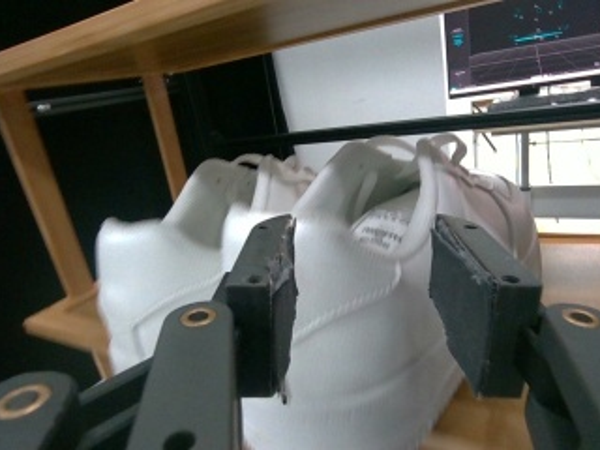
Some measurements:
point 415,126 depth from viewpoint - 1.16 m.
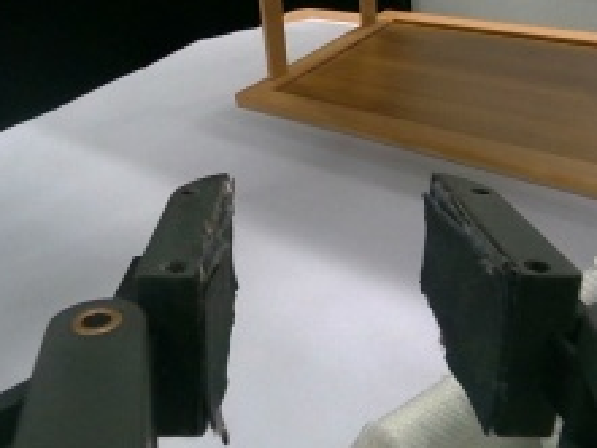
the bottom shelf at 571,101 depth from viewpoint - 0.40 m.
